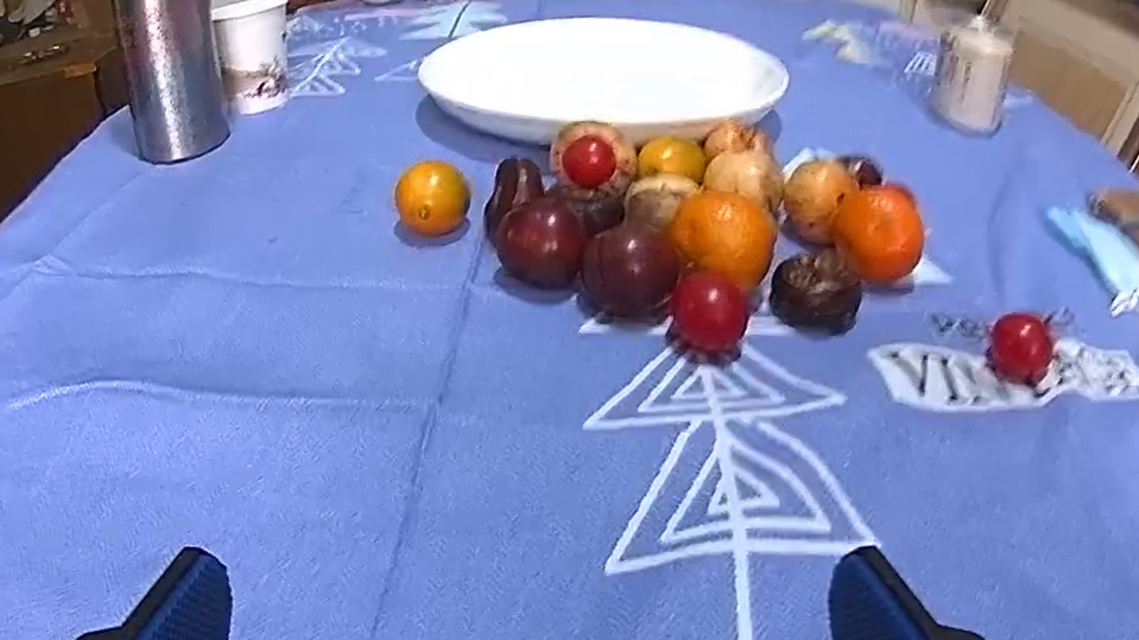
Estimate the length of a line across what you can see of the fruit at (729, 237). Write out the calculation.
Physical size ≈ 4.6 cm
Opposite edges: (674, 215), (773, 255)
Size in pixels = √((773 - 674)² + (255 - 215)²) = 107 px
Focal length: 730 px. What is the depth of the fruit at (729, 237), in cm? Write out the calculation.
Depth = focal length · physical size / size in pixels = 730 · 4.6 / 107 = 31.4 cm
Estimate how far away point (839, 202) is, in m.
0.338
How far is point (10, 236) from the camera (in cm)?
36.8
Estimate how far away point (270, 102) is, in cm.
53.1
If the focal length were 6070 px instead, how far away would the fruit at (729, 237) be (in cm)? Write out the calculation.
Depth = focal length · physical size / size in pixels = 6070 · 4.6 / 107 = 261.0 cm
